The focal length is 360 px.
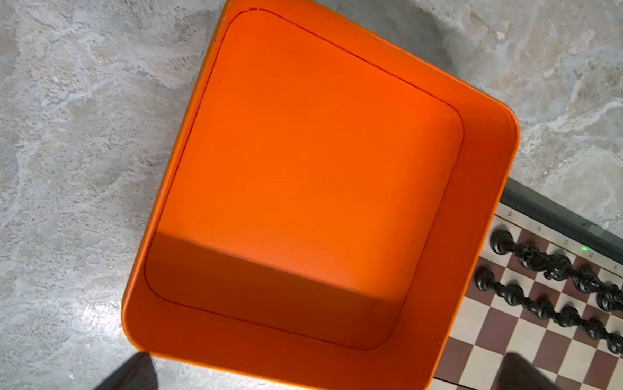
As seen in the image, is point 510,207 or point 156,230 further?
point 510,207

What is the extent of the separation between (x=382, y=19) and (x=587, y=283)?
0.232 meters

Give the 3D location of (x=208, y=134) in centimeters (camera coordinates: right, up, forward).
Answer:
(-6.3, 3.6, 22.4)

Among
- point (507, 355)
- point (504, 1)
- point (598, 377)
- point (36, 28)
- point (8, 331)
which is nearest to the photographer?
point (36, 28)

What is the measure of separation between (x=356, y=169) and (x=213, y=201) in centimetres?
9.7

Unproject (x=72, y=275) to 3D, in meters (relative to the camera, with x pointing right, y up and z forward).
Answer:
(-0.143, -0.044, 0.226)

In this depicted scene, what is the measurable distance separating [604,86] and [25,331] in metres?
0.453

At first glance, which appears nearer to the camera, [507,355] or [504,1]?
[504,1]

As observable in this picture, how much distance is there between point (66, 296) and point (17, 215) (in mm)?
52

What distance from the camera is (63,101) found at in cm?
20.8

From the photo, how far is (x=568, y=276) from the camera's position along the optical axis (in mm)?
273

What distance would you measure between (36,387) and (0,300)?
0.055m

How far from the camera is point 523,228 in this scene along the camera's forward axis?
0.275 m

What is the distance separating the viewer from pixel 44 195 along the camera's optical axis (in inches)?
8.46

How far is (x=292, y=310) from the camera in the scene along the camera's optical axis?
0.846 feet

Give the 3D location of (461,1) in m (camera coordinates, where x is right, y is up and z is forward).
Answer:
(0.110, 0.132, 0.247)

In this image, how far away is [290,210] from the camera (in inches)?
9.63

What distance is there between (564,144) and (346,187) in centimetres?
19.5

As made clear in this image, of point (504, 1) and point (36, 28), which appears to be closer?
point (36, 28)

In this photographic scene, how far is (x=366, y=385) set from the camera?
0.229m

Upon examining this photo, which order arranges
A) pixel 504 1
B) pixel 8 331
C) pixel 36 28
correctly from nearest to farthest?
pixel 36 28 < pixel 8 331 < pixel 504 1

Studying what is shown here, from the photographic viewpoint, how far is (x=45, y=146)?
210 mm

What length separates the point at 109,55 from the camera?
208 mm
